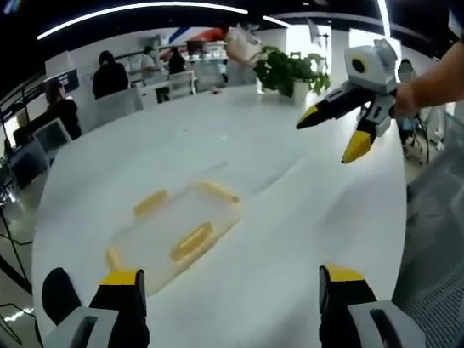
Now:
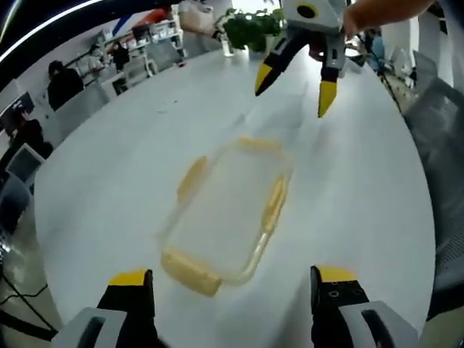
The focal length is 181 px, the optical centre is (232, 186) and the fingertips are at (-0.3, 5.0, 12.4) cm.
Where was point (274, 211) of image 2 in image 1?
[189, 252]
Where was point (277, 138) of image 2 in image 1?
[244, 189]
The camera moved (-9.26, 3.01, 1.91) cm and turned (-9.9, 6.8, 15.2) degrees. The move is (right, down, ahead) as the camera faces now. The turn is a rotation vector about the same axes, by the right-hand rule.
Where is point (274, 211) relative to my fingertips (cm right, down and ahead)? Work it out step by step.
Same point in image 1: (189, 252)
Lens distortion: small
Corrected for the turn = (189, 252) rotated by (9.9, -6.8, -15.2) degrees = (183, 231)
Disparity in x = 183 - 274 = -91 px
Pixels from centre = 183 - 232 = -49 px
Depth = (focal length * move right - pixels from centre * move ahead) / disparity = (181 * (-9.26) - (-49) * 1.91) / (-91) = (-1676.06 - (-93.59)) / (-91) = -1582.47 / (-91) = 17.4 cm
Right of the camera = (x - centre x) * depth / focal length = (274 - 232) * 17.4 / 181 = 4.0 cm
Down from the camera = (y - centre y) * depth / focal length = (211 - 186) * 17.4 / 181 = 2.4 cm
From the fingertips = (right, down, depth) - fingertips = (4.0, 2.4, 17.4) - (-0.3, 5.0, 12.4) = (4.3, -2.6, 5.0) cm
Would the fingertips close on that exact spot? no
